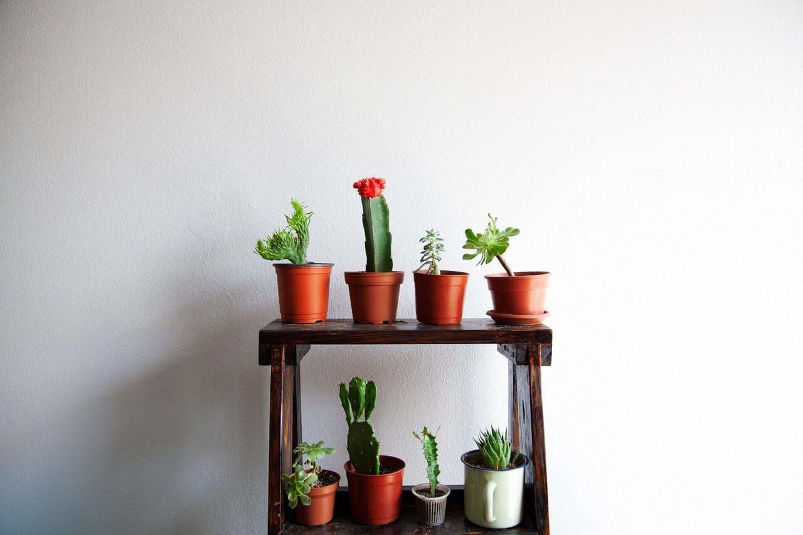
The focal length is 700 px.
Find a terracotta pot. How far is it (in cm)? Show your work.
Position in the image: (376, 493)
Endpoints: (364, 523), (389, 456)
Apparent span = √((389 - 364)² + (523 - 456)²) = 72 px
Real span ≈ 9.0 cm
Distance from the camera = focal length × real span / apparent span = 700 × 9.0 / 72 = 87.5 cm
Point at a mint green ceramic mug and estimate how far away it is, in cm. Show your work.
Position in the image: (494, 492)
Endpoints: (478, 450), (502, 527)
Apparent span = √((502 - 478)² + (527 - 450)²) = 81 px
Real span ≈ 10.0 cm
Distance from the camera = focal length × real span / apparent span = 700 × 10.0 / 81 = 86.4 cm
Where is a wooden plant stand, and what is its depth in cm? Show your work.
Position in the image: (406, 331)
Endpoints: (271, 408), (541, 413)
Apparent span = √((541 - 271)² + (413 - 408)²) = 270 px
Real span ≈ 33.2 cm
Distance from the camera = focal length × real span / apparent span = 700 × 33.2 / 270 = 86.1 cm
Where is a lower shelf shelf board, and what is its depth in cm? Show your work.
Position in the image: (404, 519)
Endpoints: (287, 521), (530, 519)
Apparent span = √((530 - 287)² + (521 - 519)²) = 243 px
Real span ≈ 31.0 cm
Distance from the camera = focal length × real span / apparent span = 700 × 31.0 / 243 = 89.3 cm
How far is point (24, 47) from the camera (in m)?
1.03
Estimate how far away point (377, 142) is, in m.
1.03
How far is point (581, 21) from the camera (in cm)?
103.1
